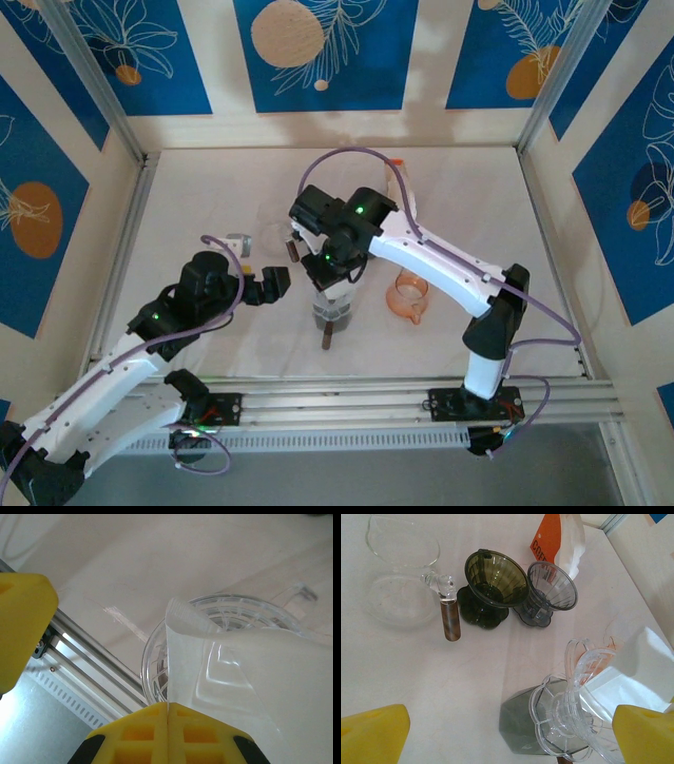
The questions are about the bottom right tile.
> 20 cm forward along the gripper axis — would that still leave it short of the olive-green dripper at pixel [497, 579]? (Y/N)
Y
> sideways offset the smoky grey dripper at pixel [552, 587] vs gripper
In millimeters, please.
About 85 mm right, I think.
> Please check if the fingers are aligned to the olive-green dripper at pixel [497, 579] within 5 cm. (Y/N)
Y
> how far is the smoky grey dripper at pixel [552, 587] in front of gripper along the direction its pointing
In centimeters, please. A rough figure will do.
34 cm.
